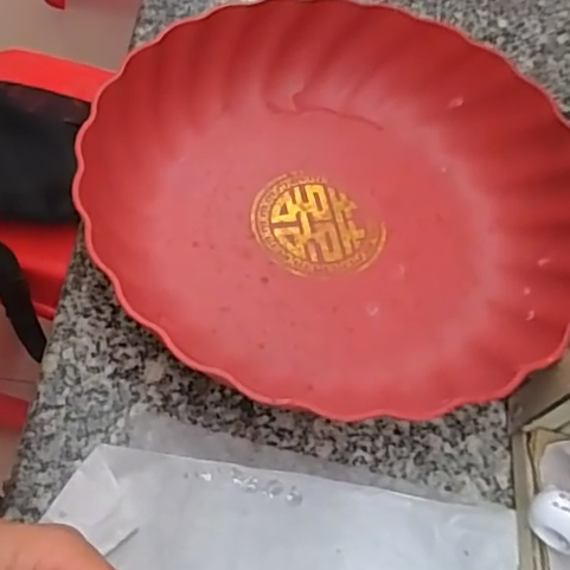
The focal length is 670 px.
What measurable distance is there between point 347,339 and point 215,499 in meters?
0.10

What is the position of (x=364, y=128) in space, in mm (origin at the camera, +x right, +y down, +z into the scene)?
(43, -90, 407)

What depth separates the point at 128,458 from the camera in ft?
0.92

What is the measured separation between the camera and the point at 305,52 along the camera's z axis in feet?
1.33

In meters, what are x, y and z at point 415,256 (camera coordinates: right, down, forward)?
(0.065, -0.014, 0.367)

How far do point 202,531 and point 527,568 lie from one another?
131mm

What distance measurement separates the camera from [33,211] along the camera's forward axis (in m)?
0.60

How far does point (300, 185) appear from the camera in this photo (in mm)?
377

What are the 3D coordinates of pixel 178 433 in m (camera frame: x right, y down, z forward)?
(-0.049, 0.067, 0.294)

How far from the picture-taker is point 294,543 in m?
0.28

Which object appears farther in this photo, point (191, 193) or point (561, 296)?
point (191, 193)

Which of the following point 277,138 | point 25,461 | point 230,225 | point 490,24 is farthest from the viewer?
point 490,24

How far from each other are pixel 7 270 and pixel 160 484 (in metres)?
0.42

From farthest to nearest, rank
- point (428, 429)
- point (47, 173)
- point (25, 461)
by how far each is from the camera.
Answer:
point (47, 173) → point (428, 429) → point (25, 461)

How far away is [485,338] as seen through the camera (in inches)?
13.09

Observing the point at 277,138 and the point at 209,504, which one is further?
the point at 277,138

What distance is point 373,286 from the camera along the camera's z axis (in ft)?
1.16

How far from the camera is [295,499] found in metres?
0.28

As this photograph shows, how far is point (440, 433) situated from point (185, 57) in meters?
0.24

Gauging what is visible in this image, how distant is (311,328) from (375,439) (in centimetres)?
6.0

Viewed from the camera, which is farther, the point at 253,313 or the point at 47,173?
the point at 47,173

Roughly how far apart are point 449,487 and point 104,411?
0.16m

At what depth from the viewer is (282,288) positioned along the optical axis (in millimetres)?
342
